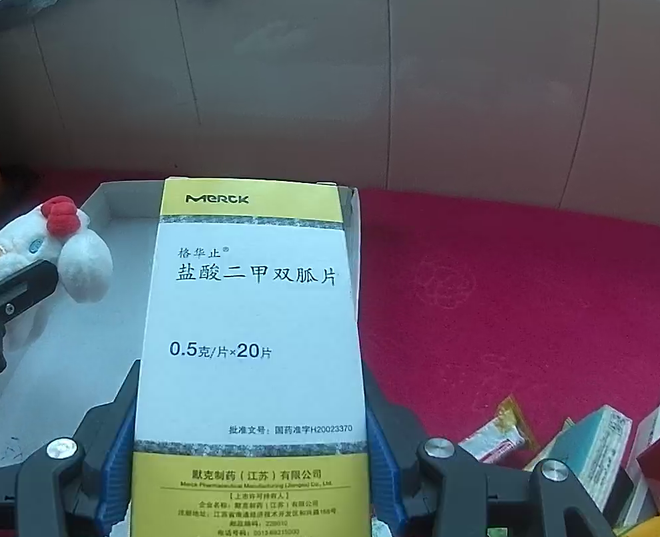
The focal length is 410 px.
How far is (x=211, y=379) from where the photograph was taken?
0.304 feet

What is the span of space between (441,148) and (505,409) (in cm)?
25.6

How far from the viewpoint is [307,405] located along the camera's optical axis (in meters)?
0.094

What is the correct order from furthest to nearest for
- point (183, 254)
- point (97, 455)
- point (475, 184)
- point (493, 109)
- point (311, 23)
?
1. point (475, 184)
2. point (493, 109)
3. point (311, 23)
4. point (183, 254)
5. point (97, 455)

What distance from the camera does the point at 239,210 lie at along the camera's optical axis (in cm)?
11.9

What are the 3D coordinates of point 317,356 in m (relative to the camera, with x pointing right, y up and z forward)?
(-0.003, -0.022, 0.102)

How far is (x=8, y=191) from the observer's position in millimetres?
398

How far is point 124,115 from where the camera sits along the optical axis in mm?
408

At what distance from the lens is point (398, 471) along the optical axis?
7.7 cm

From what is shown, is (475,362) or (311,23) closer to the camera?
(475,362)

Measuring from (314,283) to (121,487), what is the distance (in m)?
0.071

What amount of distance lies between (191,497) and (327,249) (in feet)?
0.249

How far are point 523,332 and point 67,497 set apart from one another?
0.307m

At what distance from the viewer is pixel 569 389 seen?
0.253 meters

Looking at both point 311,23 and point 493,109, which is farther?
point 493,109

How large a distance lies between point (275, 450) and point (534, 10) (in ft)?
1.258

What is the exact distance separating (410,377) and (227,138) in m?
0.306

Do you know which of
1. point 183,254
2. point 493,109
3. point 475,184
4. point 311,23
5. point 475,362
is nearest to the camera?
point 183,254

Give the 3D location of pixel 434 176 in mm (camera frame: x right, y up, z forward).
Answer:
(110, 93, 412)

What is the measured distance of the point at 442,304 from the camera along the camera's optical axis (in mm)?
314

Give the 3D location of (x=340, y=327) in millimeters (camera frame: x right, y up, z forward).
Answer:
(3, -15, 108)

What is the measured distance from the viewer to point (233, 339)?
0.099 m
